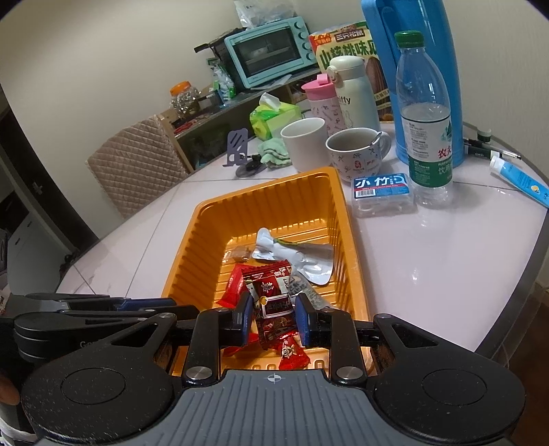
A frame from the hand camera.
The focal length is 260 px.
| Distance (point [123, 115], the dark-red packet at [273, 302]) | 1.470 meters |
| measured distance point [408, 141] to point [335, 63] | 0.211 meters |
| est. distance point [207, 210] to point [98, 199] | 1.336 meters |
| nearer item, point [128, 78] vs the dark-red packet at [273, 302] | the dark-red packet at [273, 302] |
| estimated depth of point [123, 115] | 1.122 meters |
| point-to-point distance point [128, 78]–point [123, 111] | 0.192 meters |
